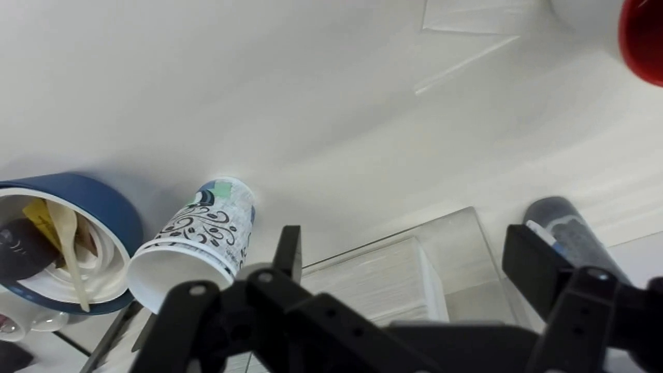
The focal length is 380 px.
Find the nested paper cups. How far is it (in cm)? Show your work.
Pixel: (207, 225)
Opposite edges: (144, 306), (254, 197)
Apparent size = √((254 - 144)² + (306 - 197)²) = 155 px
Physical size ≈ 13.5 cm
Distance from the camera = focal length · physical size / apparent size = 380 · 13.5 / 155 = 33.1 cm
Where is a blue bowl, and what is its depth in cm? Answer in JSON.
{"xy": [116, 210], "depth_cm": 37.8}
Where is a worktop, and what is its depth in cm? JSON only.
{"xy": [321, 130], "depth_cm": 34.9}
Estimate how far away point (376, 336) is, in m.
0.083
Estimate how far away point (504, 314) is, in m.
0.405
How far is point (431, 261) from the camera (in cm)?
42.7
